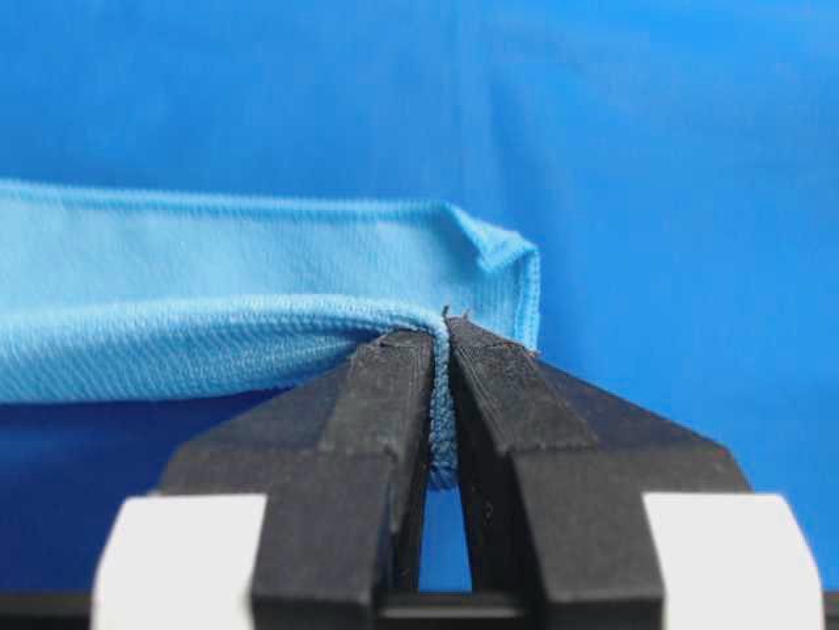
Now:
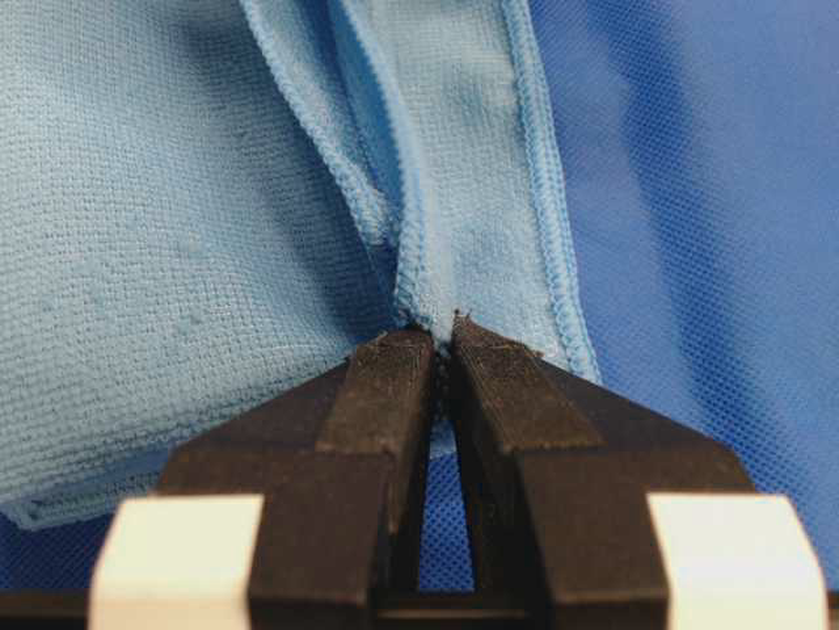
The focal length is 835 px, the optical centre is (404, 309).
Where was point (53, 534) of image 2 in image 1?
out of view
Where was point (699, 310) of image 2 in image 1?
out of view
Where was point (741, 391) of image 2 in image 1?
out of view
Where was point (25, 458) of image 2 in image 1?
out of view
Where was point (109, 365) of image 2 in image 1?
out of view
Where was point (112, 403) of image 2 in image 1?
out of view
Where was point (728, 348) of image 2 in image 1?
out of view
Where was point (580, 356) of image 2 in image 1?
out of view
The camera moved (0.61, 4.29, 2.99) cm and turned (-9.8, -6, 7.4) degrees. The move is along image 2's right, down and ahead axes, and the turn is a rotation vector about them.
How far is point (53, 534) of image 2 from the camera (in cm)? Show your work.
In image 1: out of view, so can't triangulate
Depth by eye ≈ 18.3 cm
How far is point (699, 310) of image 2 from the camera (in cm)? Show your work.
In image 1: out of view, so can't triangulate
Depth by eye ≈ 18.4 cm
